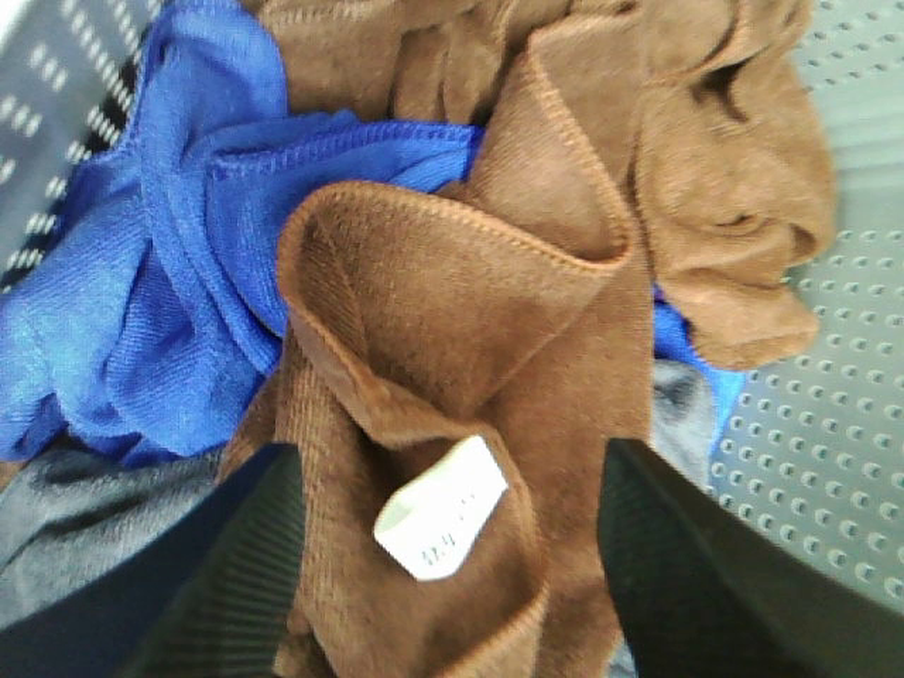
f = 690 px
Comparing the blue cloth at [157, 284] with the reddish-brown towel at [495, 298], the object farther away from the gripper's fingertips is the blue cloth.
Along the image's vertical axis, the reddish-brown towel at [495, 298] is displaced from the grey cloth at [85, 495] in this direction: up.
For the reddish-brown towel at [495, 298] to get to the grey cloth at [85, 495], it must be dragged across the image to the left.
